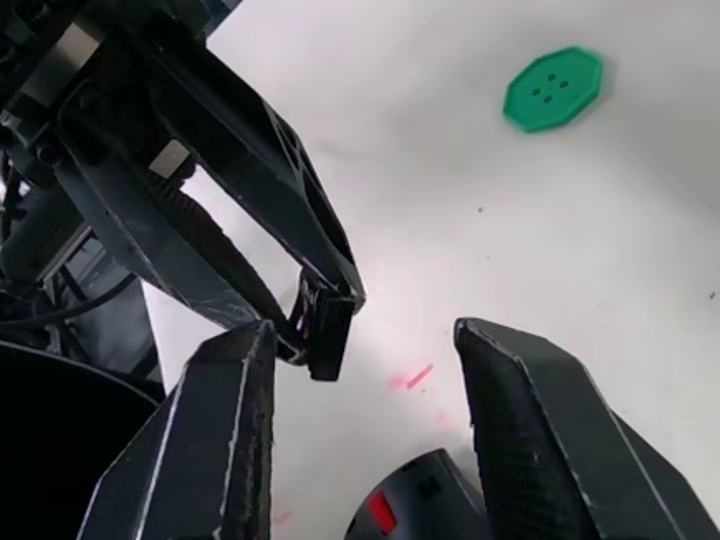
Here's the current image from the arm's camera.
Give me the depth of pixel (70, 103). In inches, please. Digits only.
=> 4.8
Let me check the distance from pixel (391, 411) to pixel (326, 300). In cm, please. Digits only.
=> 18.1
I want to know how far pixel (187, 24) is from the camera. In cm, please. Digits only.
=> 13.2
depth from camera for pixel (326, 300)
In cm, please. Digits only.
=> 10.2
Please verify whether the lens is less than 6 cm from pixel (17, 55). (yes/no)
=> no
